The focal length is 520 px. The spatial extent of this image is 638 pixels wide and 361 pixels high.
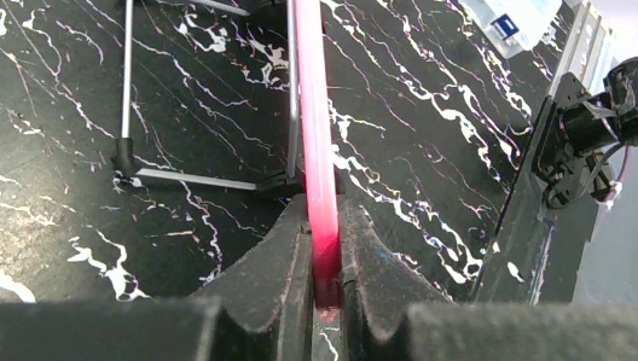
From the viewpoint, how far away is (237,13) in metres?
0.429

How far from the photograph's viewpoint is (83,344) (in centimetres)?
3.3

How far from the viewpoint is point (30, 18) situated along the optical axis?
343mm

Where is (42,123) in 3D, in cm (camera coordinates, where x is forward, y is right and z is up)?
(32.9, -17.3, 3.6)

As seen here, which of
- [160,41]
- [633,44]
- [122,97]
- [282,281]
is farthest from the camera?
[633,44]

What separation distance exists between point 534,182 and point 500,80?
0.128 metres

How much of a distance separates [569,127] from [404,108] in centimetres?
24.9

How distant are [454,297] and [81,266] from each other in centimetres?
30.9

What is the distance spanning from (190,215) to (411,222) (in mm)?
202

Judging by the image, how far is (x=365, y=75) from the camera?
49.2cm

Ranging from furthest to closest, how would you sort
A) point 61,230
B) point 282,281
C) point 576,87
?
point 576,87
point 61,230
point 282,281

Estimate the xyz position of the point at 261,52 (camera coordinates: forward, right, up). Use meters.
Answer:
(0.435, -0.048, 0.108)

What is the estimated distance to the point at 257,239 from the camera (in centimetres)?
38.5

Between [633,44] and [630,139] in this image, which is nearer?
[630,139]

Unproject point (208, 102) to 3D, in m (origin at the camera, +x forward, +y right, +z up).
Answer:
(0.395, -0.083, 0.060)

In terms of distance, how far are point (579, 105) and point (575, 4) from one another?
0.953 ft

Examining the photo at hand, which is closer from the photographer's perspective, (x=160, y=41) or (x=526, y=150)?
(x=160, y=41)

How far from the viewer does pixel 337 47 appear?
0.485 m

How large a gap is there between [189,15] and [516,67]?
0.422 m

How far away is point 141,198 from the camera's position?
35.0 cm

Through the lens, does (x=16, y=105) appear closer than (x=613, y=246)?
Yes

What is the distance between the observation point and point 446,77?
557mm

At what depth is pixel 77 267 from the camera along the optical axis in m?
0.318
